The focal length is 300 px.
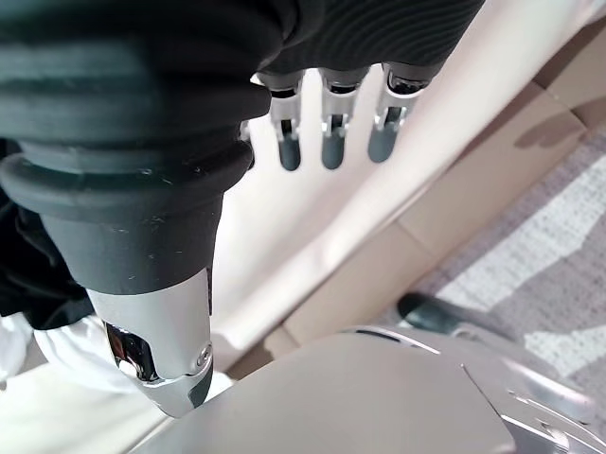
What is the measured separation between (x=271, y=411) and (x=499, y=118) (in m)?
0.424

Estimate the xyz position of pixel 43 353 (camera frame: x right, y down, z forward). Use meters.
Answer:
(-0.266, 0.121, 0.324)

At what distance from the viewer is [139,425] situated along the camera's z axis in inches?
16.77

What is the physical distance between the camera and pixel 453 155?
1.152 feet

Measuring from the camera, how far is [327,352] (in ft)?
0.414

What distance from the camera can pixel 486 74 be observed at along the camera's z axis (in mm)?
299

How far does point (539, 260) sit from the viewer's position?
0.552 metres

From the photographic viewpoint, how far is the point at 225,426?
94mm

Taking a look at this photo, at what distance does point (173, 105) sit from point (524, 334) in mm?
678

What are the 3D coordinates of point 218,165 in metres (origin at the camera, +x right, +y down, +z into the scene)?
(-0.015, -0.016, 0.061)

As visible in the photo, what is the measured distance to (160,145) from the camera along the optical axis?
0.050m

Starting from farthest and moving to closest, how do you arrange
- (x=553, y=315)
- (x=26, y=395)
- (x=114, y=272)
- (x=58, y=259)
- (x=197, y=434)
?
(x=553, y=315)
(x=26, y=395)
(x=58, y=259)
(x=197, y=434)
(x=114, y=272)

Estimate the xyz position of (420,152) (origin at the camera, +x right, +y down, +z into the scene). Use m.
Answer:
(0.147, -0.099, 0.333)

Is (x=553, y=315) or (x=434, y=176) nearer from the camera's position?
(x=434, y=176)

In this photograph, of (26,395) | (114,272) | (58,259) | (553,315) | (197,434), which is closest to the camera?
(114,272)

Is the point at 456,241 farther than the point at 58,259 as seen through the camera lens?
Yes

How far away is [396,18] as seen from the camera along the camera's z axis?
0.265 ft

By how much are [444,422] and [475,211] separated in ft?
1.114

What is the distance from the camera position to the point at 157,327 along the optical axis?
3.03 inches

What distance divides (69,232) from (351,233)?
13.19 inches

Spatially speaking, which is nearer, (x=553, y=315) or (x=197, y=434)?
(x=197, y=434)

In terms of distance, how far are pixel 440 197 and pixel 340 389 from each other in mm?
342

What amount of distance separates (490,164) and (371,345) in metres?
0.345
